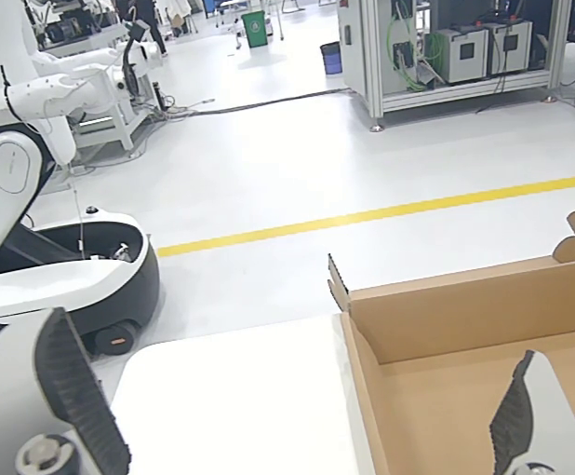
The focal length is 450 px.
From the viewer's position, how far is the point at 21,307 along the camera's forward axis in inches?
53.09

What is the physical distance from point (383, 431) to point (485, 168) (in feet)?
7.578

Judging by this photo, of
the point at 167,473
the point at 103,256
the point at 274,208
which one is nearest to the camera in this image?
the point at 167,473

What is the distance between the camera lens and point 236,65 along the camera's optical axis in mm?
5198

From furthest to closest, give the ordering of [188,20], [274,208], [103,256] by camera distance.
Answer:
[188,20]
[274,208]
[103,256]

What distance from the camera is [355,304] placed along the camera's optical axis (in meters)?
0.397

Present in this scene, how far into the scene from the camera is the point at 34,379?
0.086 m

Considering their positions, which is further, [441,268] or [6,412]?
[441,268]

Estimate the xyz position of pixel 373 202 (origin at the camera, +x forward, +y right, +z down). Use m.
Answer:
(2.240, 0.419, -0.166)

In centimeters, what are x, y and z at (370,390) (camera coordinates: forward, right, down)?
(30.3, 6.0, 10.7)

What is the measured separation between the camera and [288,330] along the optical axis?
475mm

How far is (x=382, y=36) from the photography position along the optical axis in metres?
2.893

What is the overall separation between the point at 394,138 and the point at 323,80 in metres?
1.673

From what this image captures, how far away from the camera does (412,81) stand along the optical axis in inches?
120.29

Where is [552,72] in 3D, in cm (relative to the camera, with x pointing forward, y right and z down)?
(299.5, 167.8, -104.5)

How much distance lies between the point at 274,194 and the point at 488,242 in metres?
1.159

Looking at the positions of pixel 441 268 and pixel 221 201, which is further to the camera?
pixel 221 201

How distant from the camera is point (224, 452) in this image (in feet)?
1.155

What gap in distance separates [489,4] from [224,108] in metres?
2.123

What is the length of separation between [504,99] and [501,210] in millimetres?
1490

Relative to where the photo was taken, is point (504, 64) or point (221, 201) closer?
point (221, 201)

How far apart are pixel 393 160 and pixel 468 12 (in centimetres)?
131.6

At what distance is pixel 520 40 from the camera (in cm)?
293.6
